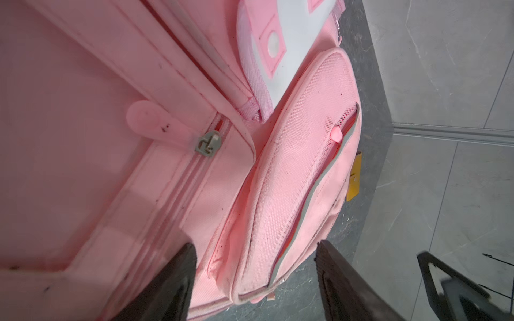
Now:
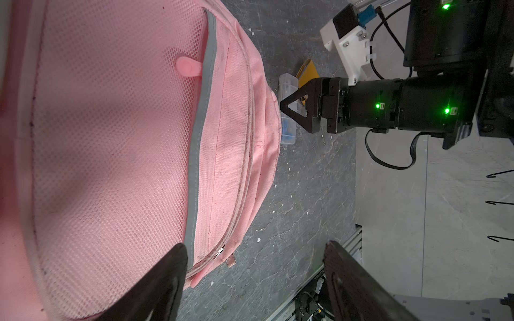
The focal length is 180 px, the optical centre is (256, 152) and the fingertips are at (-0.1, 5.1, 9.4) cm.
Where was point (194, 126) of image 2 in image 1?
[320, 175]
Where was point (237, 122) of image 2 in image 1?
[336, 183]
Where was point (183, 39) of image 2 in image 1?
[337, 116]
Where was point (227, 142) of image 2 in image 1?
[325, 194]
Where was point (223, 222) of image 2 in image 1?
[294, 256]
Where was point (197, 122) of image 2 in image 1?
[322, 173]
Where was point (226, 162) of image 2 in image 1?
[317, 209]
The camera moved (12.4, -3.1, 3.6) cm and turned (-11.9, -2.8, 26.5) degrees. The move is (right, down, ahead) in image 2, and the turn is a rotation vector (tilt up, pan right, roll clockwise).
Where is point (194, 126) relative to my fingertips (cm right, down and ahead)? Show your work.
Match in image 1: (320, 175)
Lens distortion: small
Without the rotation = (320, 175) rotated by (11.9, 2.8, -26.5) degrees = (326, 105)
Parallax in x = 326 - 194 = 132 px
Pixels from centre = 326 - 256 = 70 px
Depth = (focal length · move right - pixels from centre · move ahead) / parallax = (180 · 12.4 - 70 · 3.6) / 132 = (2232 - 252) / 132 = 1980 / 132 = 15.0 cm
Right of the camera ≈ -5.2 cm
Down from the camera ≈ -2.0 cm
From the fingertips = (right, down, depth) - fingertips = (-5.2, -2.0, 15.0) - (-0.1, 5.1, 9.4) = (-5.1, -7.1, 5.6) cm
Between the fingers? no
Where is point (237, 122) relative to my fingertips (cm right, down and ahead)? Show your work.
Match in image 1: (336, 183)
Lens distortion: small
Without the rotation = (336, 183) rotated by (11.9, 2.8, -26.5) degrees = (344, 105)
Parallax in x = 344 - 237 = 107 px
Pixels from centre = 344 - 256 = 88 px
Depth = (focal length · move right - pixels from centre · move ahead) / parallax = (180 · 12.4 - 88 · 3.6) / 107 = (2232 - 316.8) / 107 = 1915.2 / 107 = 17.9 cm
Right of the camera ≈ -1.9 cm
Down from the camera ≈ -2.8 cm
From the fingertips = (right, down, depth) - fingertips = (-1.9, -2.8, 17.9) - (-0.1, 5.1, 9.4) = (-1.8, -7.9, 8.5) cm
Between the fingers? no
